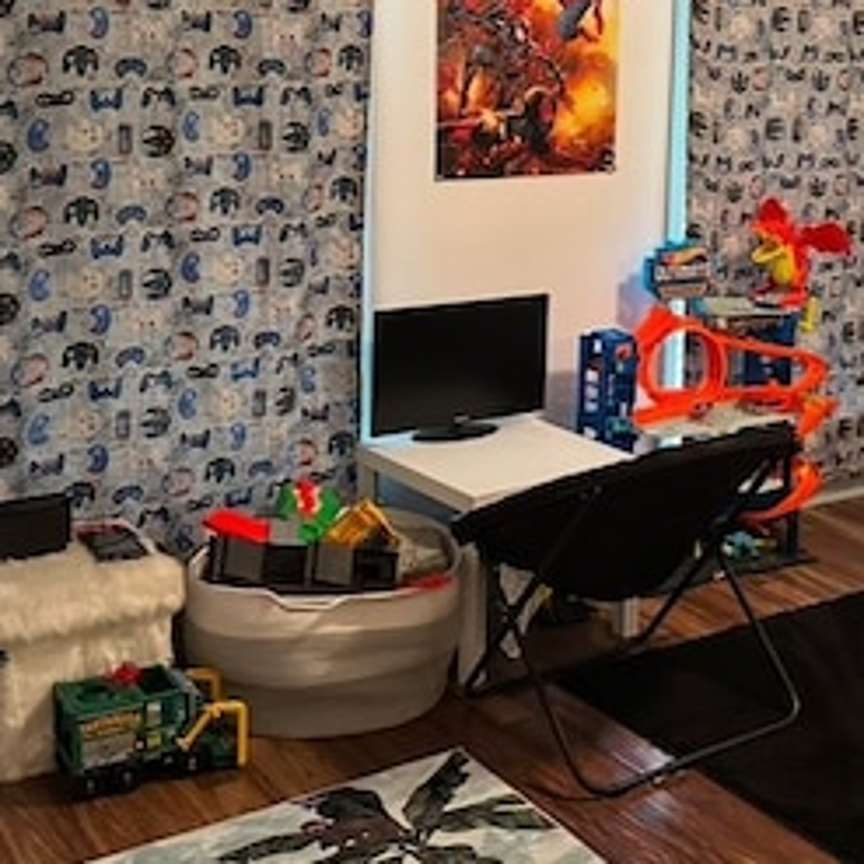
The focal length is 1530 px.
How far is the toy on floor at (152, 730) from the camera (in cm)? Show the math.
Edge pixels: (55, 742), (248, 709)
True span ≈ 39.6 cm
Span in pixels = √((248 - 55)² + (742 - 709)²) = 196 px
Depth = focal length · true span / span in pixels = 1530 · 39.6 / 196 = 309.1 cm
